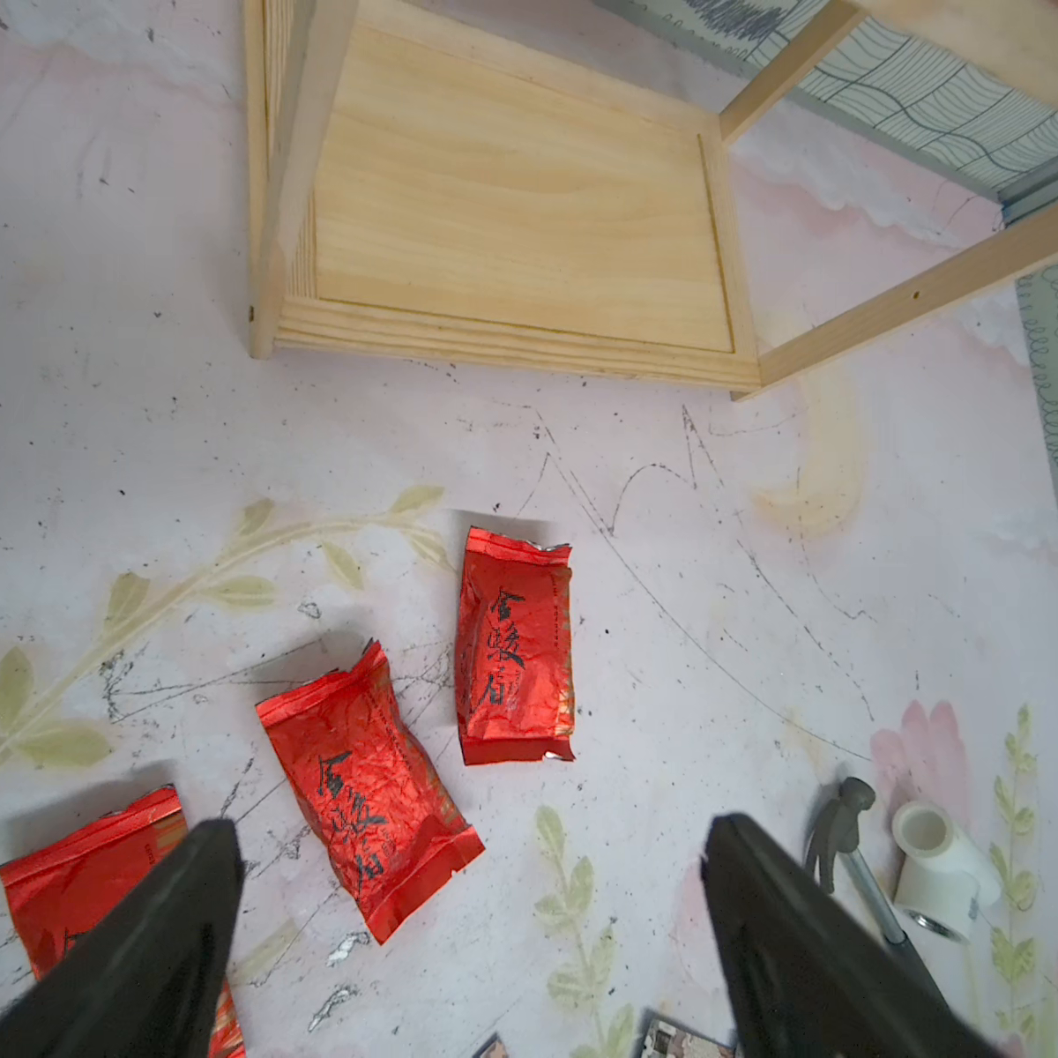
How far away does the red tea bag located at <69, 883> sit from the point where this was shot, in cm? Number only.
20.1
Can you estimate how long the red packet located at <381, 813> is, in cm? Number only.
9.4
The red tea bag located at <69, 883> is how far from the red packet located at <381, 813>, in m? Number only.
0.106
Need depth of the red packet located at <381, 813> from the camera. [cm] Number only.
23.0
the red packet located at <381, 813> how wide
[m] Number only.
0.049
